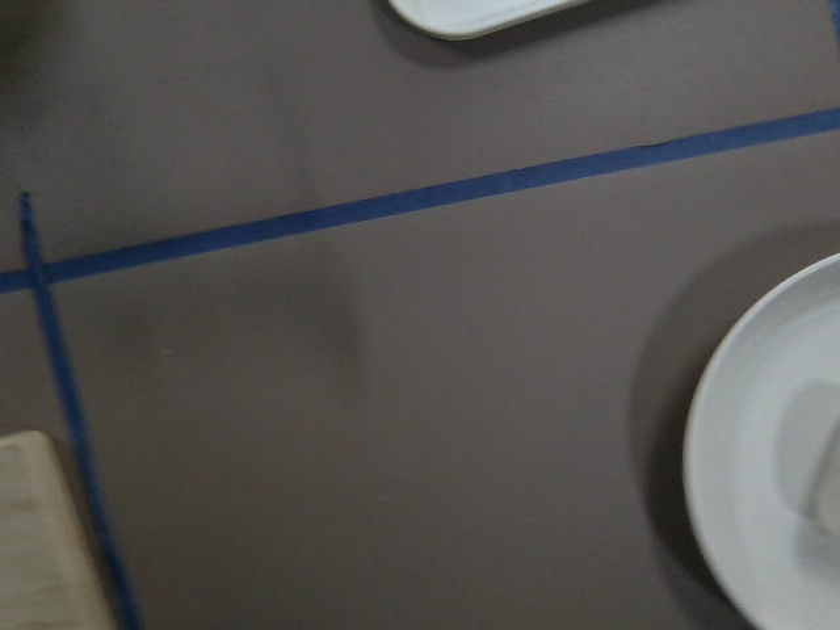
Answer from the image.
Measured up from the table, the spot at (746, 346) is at 16 mm.
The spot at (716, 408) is 16 mm above the table.
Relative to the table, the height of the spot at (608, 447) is 0 mm.
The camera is 291 mm above the table.
